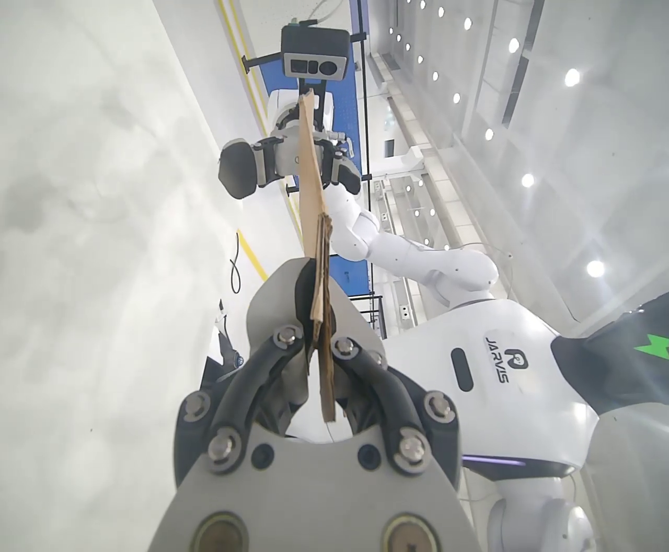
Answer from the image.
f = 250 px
the surface at 457,318 distance from viewpoint: 46 centimeters
depth reading for the surface at 209,325: 48 centimeters
estimated depth of the surface at 245,260: 206 centimeters
d(the surface at 424,202, the surface at 457,318): 626 centimeters
more remote of the surface at 424,202 and the surface at 578,87: the surface at 424,202
the surface at 510,238 range from camera: 436 centimeters
